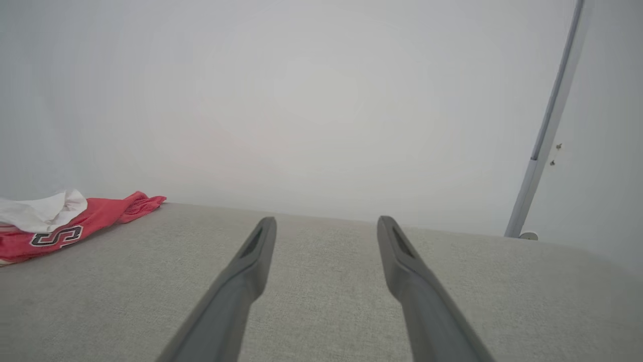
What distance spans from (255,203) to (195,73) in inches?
13.64

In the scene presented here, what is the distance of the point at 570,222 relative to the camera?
0.573 meters

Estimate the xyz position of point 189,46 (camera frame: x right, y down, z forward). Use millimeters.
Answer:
(-292, -298, 543)

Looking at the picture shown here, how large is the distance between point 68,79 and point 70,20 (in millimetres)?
148

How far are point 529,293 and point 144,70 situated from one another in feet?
2.755

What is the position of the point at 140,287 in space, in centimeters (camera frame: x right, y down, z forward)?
(-23.1, 13.7, 31.2)

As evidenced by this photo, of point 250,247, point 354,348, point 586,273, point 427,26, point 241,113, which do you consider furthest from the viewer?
point 241,113

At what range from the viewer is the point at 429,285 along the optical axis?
0.071 m

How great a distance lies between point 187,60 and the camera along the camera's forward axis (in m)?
0.556

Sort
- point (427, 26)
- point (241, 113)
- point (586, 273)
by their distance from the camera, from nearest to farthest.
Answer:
point (586, 273), point (427, 26), point (241, 113)

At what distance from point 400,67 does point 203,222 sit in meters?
0.484

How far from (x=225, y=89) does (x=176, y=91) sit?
129 millimetres

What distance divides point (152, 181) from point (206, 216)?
0.348m

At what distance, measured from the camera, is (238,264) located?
3.26 inches

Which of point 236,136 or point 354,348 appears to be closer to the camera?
point 354,348

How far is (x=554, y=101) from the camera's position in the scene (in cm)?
48.2

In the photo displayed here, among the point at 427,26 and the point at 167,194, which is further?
the point at 167,194

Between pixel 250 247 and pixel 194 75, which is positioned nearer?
pixel 250 247

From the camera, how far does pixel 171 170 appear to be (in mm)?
681

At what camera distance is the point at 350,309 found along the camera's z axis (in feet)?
0.906

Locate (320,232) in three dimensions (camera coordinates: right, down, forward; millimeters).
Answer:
(-1, 88, 425)

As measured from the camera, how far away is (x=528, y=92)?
0.469 m

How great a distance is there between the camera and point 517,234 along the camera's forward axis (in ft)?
1.985
